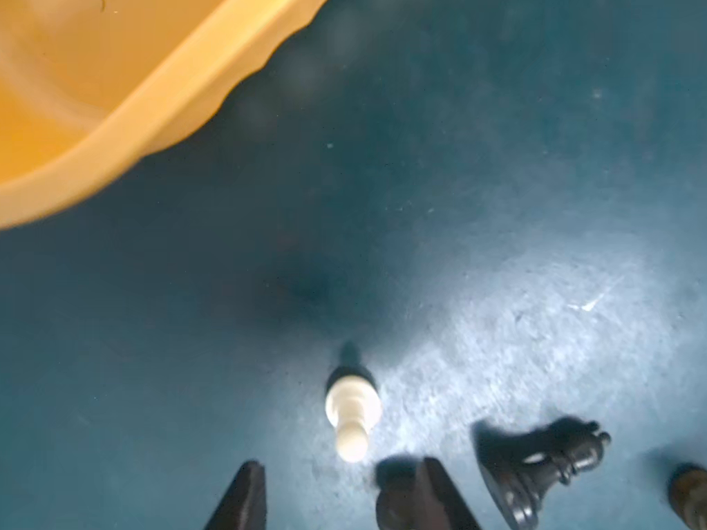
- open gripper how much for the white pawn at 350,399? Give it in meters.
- 0.015 m
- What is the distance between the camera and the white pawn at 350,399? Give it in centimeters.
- 13.2 cm
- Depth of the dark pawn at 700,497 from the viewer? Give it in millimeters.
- 131 mm
